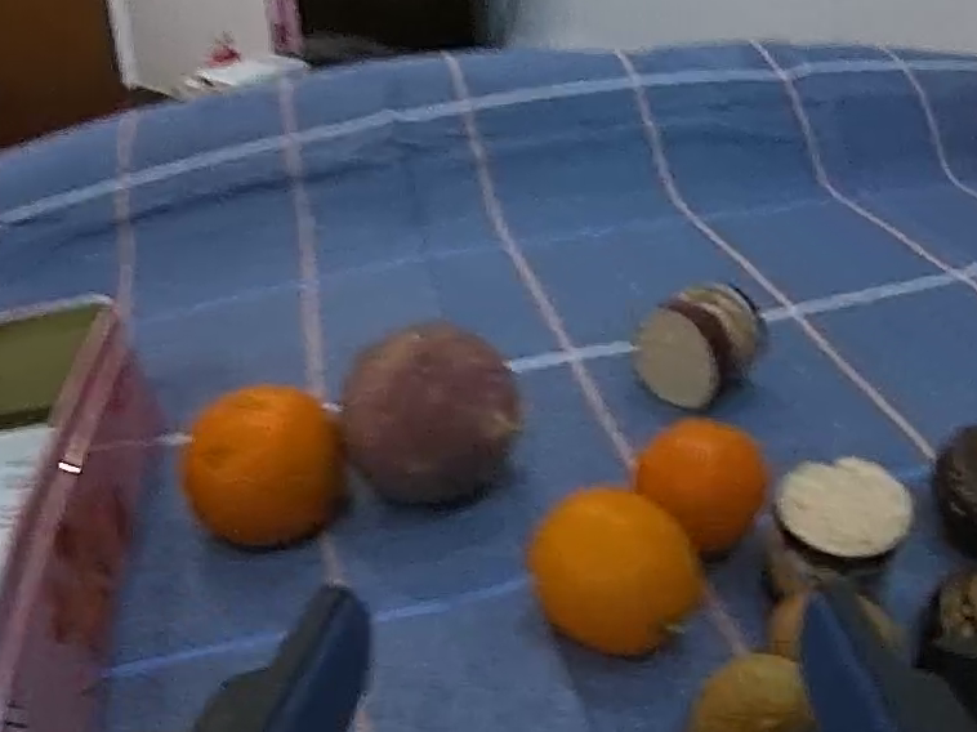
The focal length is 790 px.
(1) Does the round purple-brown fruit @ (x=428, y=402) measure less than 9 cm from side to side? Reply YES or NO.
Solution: YES
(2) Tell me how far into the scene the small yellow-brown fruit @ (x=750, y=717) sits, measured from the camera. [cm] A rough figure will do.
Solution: 14 cm
